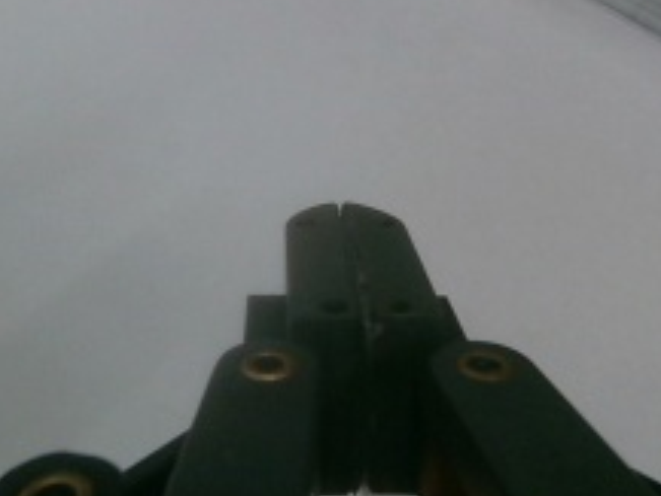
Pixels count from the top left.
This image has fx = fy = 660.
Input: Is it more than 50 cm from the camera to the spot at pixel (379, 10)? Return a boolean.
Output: false
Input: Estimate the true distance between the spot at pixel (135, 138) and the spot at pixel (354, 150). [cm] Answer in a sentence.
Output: The actual distance between the spot at pixel (135, 138) and the spot at pixel (354, 150) is close to 7.5 cm.
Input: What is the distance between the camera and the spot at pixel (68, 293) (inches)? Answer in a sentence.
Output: From the viewpoint of this photo, the spot at pixel (68, 293) is 6.9 in away.
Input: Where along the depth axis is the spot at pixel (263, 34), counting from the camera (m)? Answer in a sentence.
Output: Along the camera's viewing axis, the spot at pixel (263, 34) is 0.256 m out.
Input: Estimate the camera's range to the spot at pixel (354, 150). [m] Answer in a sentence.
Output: The range from the camera to the spot at pixel (354, 150) is 0.232 m.
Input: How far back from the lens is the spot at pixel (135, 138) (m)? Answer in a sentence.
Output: The z-distance from the camera to the spot at pixel (135, 138) is 0.211 m.
